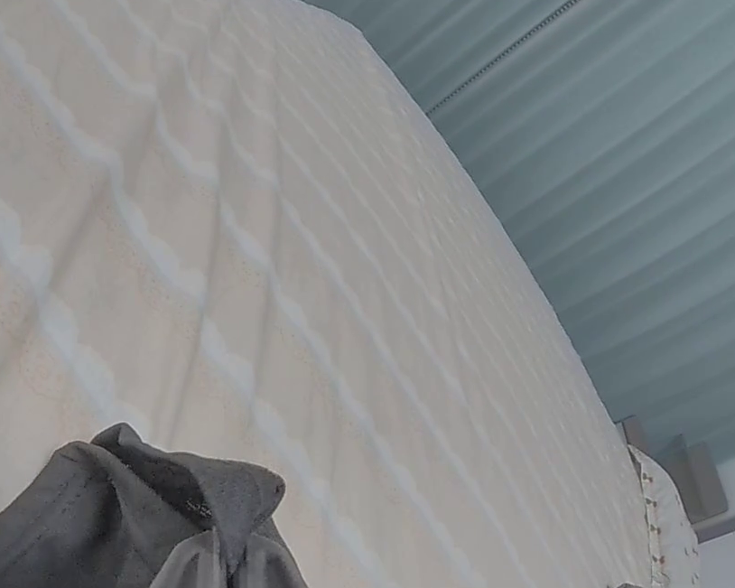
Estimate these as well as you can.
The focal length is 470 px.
Question: Does the camera see pixel (x=579, y=303) at a greater distance than pixel (x=8, y=244)?
a. Yes b. No
Answer: a. Yes

Question: Quick sanity check: pixel (x=415, y=131) more than 60 cm out from the camera?
a. Yes b. No
Answer: a. Yes

Question: So how far away from us is pixel (x=436, y=558) in this picture?
a. 31.6 cm b. 15.4 cm
Answer: a. 31.6 cm

Question: So how far is pixel (x=455, y=439) from pixel (x=460, y=38)?
a. 210.8 cm b. 130.0 cm
Answer: b. 130.0 cm

Question: Distance of pixel (x=339, y=426) from the lens?
a. 7.2 cm b. 59.4 cm c. 29.4 cm d. 14.5 cm
Answer: c. 29.4 cm

